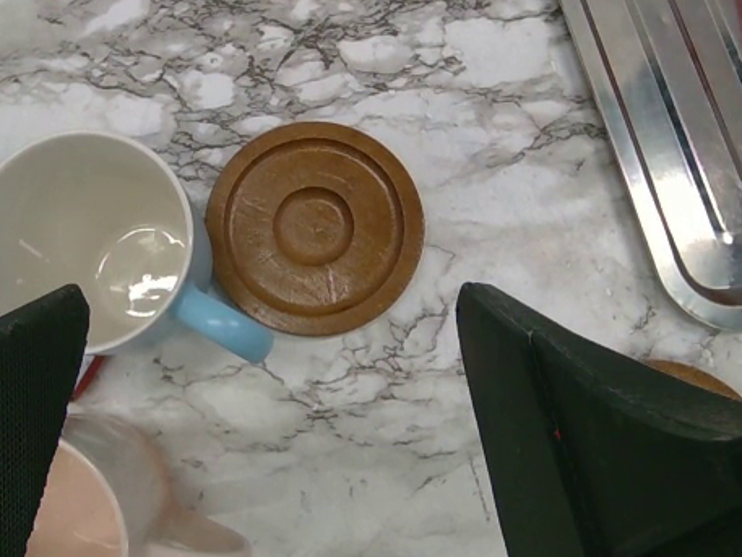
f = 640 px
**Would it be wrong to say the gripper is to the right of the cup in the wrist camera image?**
no

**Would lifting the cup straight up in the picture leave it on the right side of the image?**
no

